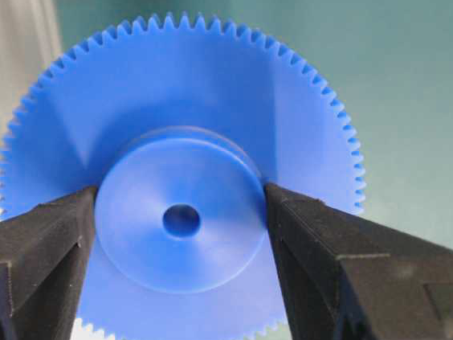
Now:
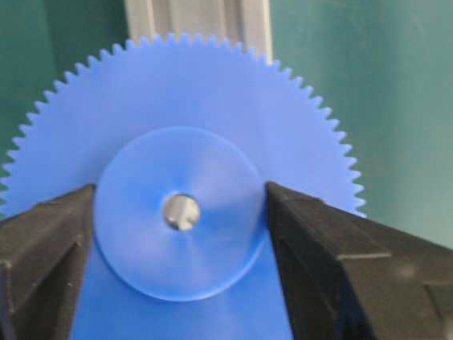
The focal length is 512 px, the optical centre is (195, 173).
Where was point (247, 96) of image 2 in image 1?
out of view
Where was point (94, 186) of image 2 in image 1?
moved
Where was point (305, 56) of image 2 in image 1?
out of view
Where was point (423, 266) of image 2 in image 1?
on the gripper
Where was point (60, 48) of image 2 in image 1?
out of view
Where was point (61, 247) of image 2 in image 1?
on the gripper
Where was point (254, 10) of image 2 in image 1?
out of view
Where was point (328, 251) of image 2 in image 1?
on the gripper
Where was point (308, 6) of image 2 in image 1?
out of view
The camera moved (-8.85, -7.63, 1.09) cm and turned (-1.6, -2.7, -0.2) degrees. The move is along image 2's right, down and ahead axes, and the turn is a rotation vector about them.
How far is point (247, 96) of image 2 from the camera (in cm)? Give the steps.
Same point in image 1: out of view, so can't triangulate
Depth ~ 16.1 cm
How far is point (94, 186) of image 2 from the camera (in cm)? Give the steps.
Same point in image 1: it moved, so can't triangulate
Depth ~ 16.1 cm
